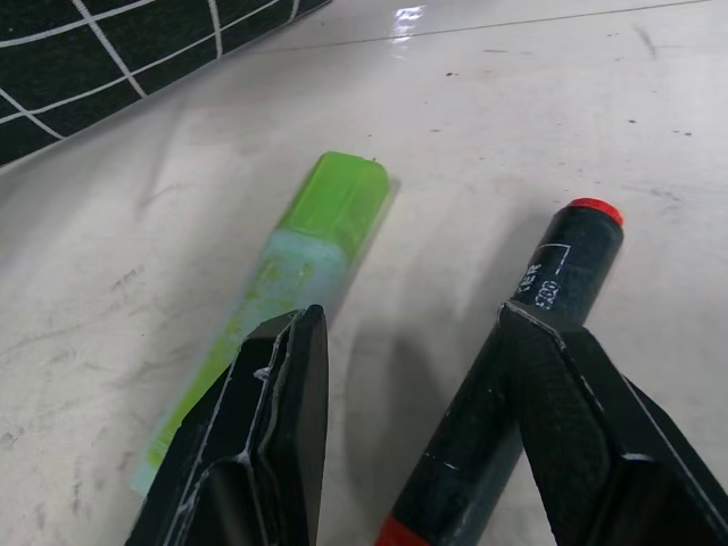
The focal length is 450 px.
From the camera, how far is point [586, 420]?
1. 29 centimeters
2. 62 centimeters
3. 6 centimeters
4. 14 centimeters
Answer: 3. 6 centimeters
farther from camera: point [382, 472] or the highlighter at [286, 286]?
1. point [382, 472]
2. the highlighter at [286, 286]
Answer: 2. the highlighter at [286, 286]
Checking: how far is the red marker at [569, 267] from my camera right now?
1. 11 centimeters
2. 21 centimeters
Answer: 1. 11 centimeters
